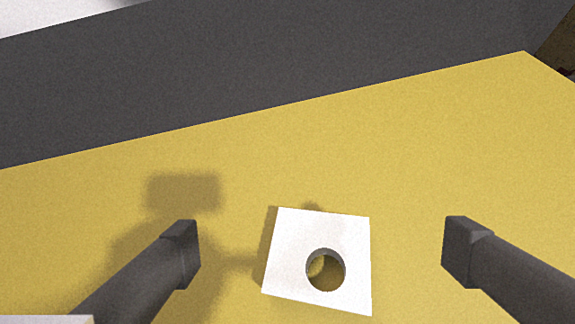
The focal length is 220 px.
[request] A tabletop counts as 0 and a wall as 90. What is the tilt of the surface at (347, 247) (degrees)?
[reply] 0
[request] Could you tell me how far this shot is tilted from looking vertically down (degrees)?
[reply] 36
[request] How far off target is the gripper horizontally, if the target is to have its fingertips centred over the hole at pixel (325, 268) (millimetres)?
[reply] 3
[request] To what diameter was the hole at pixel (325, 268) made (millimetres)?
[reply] 31
